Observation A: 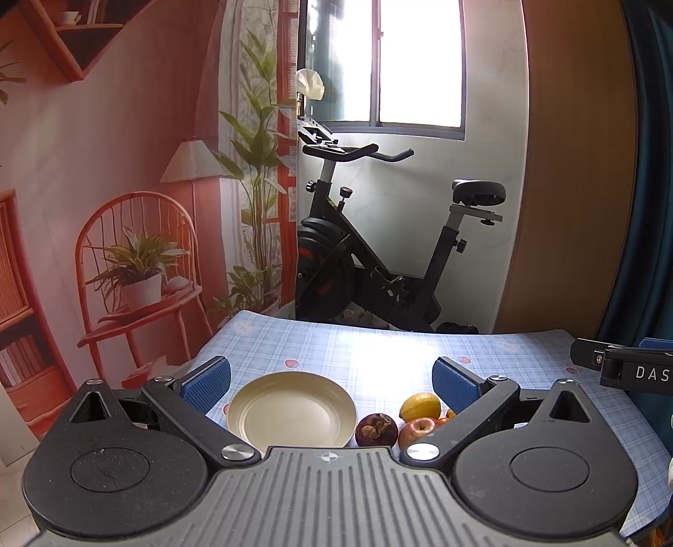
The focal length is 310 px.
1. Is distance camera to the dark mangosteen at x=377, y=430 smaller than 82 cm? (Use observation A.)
yes
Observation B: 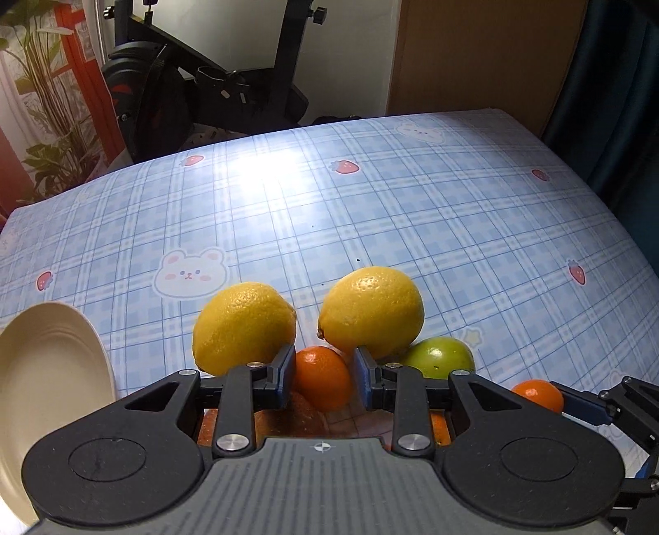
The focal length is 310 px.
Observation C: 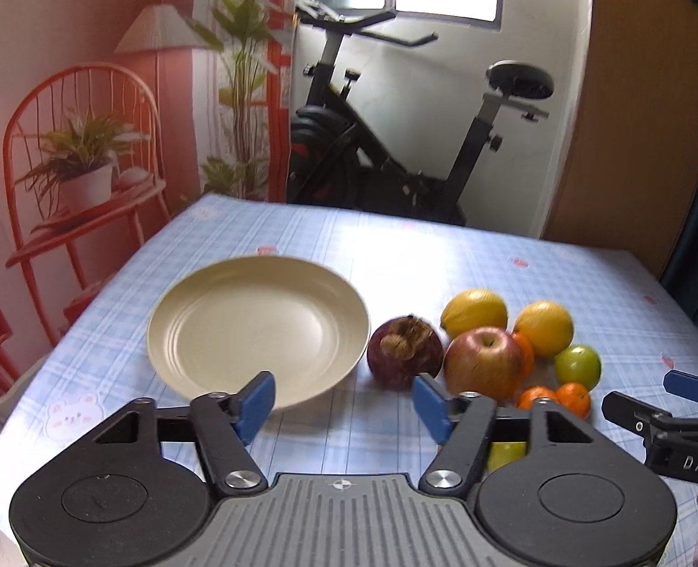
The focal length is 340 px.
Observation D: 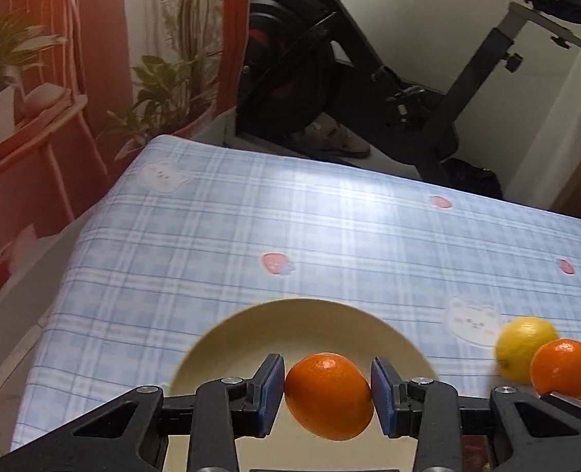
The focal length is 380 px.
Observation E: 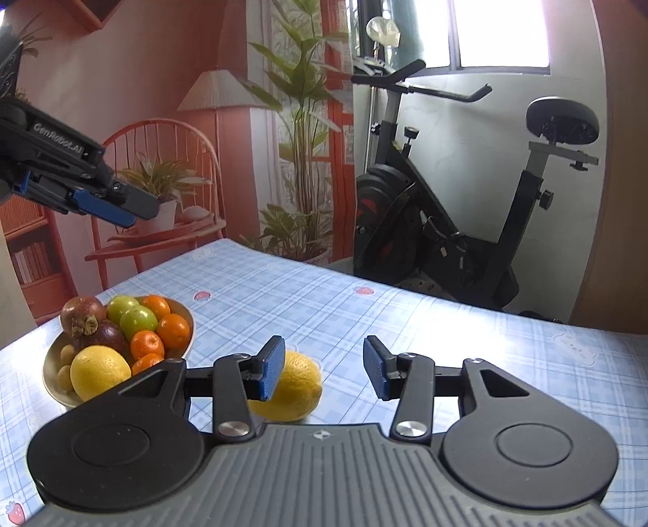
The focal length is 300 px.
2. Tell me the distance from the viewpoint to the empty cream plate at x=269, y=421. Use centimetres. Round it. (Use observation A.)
44
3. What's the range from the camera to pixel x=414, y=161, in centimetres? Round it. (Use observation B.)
31
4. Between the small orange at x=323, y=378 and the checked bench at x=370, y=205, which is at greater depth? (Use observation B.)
checked bench
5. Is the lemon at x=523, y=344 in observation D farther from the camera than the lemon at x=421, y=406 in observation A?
no
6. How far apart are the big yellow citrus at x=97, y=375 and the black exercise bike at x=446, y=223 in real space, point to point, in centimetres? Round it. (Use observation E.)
84
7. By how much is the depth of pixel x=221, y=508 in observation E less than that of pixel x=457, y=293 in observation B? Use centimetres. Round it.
19
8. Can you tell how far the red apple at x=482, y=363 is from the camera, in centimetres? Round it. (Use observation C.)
22
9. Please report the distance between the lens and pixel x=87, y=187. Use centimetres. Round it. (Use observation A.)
57
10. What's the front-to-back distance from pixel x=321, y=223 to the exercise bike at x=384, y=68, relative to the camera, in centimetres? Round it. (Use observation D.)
39
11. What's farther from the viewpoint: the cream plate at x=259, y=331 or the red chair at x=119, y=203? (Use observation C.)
red chair
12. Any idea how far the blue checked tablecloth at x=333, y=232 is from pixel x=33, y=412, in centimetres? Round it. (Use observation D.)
31
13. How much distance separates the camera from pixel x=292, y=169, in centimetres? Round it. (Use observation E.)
95
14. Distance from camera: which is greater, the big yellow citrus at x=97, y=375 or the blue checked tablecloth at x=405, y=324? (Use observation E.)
blue checked tablecloth
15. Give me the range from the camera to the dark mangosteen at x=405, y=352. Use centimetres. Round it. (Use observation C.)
23
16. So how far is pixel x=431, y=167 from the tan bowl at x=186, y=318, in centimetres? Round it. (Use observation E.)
120
